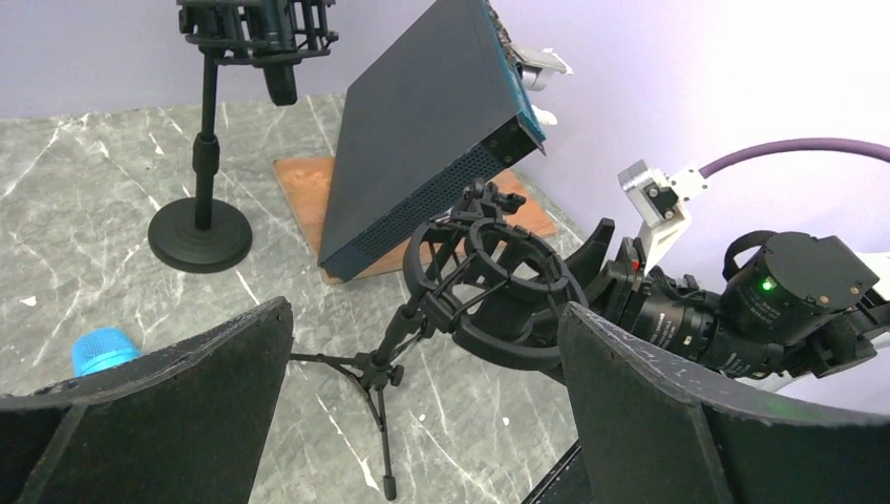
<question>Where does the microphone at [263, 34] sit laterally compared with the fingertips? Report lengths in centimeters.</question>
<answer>left: 12 centimeters</answer>
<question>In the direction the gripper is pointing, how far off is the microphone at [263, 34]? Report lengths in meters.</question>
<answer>about 0.24 meters</answer>
